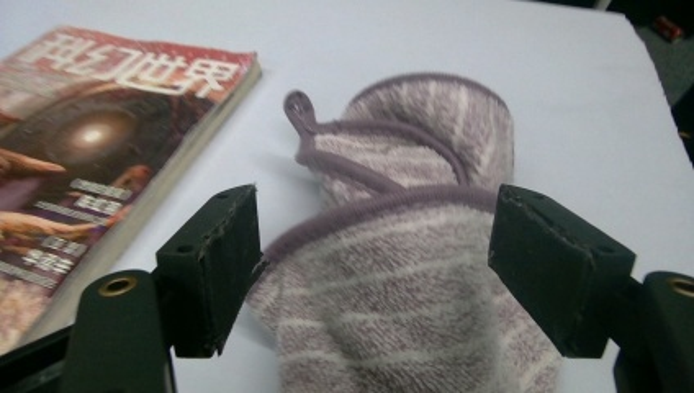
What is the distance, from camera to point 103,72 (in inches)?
9.96

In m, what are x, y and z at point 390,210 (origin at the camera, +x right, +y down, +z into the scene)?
(0.015, 0.005, 0.125)

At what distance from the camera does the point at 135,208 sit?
0.587ft

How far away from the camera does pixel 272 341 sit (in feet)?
0.500

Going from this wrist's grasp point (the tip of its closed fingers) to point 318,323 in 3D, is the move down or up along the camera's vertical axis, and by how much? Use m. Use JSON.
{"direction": "down", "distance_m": 0.039}

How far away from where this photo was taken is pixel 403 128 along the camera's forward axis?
0.595 feet

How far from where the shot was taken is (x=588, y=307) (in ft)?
0.213

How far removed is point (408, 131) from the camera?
0.181 metres

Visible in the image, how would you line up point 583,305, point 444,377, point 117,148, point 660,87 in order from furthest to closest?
point 660,87 → point 117,148 → point 444,377 → point 583,305

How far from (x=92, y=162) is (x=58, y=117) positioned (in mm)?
56

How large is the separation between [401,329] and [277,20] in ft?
0.967

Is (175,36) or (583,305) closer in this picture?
(583,305)

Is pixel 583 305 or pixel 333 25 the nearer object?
pixel 583 305

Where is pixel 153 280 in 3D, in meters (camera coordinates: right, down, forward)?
(-0.036, 0.016, 0.066)

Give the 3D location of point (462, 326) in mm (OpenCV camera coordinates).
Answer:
(37, 41, 112)

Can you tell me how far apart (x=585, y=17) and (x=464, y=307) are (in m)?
0.363

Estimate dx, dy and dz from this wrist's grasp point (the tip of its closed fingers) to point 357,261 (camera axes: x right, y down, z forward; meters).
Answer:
(-0.005, 0.018, 0.022)

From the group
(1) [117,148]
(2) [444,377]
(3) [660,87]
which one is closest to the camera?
(2) [444,377]

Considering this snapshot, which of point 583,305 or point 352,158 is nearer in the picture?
point 583,305

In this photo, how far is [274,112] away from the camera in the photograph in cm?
24.3

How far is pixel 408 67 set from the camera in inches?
11.02

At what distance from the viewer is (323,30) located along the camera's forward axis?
0.311 meters

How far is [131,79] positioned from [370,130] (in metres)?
0.182

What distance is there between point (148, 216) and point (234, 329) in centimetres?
8.1

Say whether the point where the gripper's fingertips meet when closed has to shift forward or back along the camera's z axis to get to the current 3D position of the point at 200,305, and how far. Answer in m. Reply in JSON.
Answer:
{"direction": "back", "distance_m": 0.044}

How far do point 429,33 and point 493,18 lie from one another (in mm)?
72

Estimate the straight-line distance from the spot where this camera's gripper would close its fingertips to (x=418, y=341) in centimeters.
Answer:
4.4
